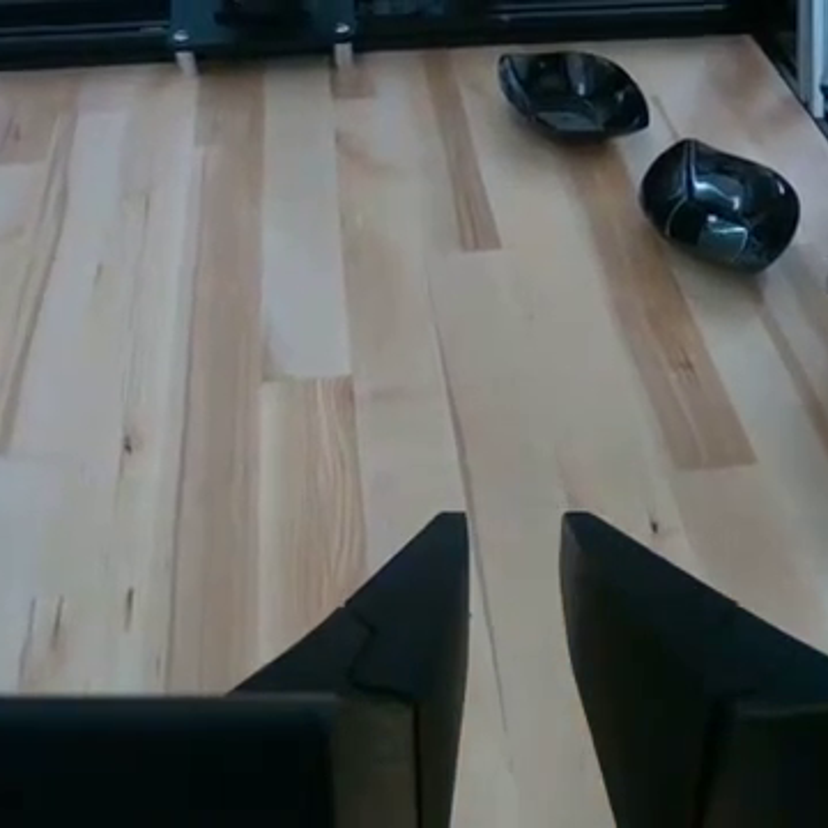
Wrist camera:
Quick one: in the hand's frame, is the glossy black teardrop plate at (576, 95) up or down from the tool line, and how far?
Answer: 89 millimetres up.
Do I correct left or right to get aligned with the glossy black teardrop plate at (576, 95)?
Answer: Right.
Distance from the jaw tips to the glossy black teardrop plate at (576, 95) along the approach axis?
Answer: Approximately 417 millimetres.
